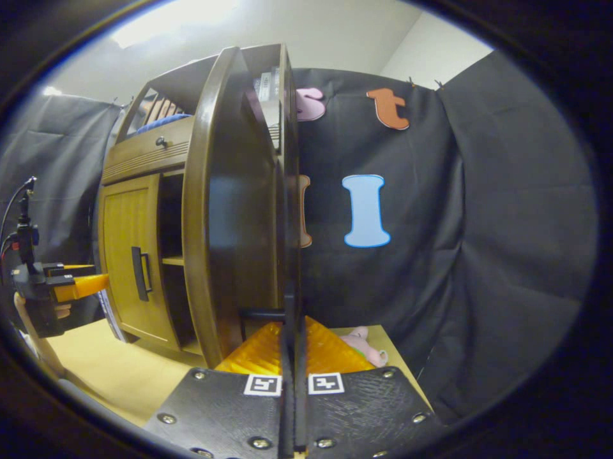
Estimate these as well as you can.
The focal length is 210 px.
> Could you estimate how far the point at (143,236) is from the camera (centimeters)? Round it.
28
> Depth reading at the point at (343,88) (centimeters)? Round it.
56
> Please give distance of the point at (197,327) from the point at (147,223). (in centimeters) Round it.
29
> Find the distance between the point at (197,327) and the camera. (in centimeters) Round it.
10
